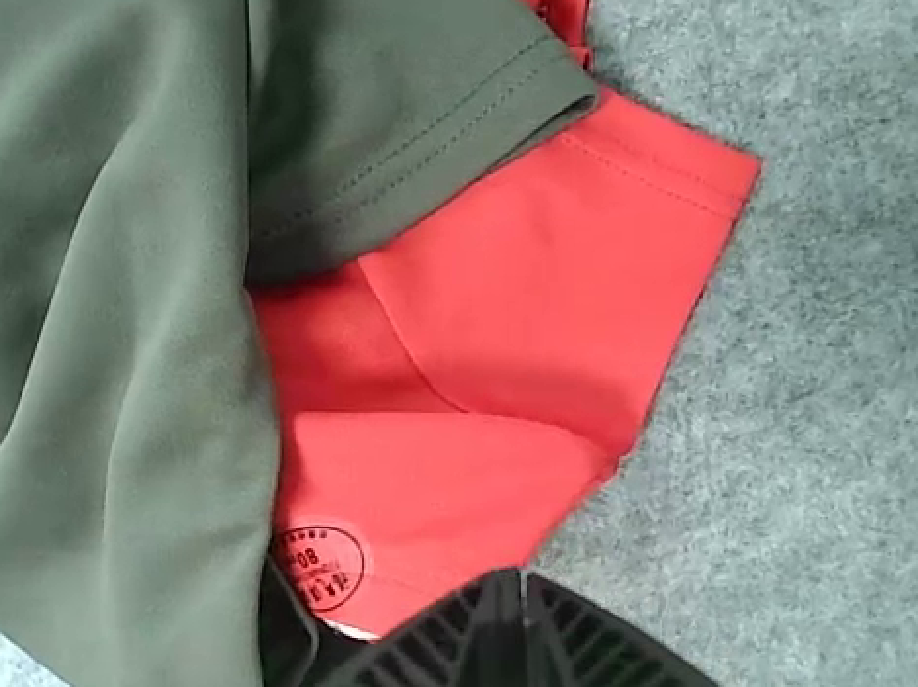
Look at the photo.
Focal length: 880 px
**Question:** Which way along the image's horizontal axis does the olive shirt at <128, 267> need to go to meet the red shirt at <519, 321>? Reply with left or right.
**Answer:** Right

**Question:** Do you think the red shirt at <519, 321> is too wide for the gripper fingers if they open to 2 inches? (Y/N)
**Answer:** Y

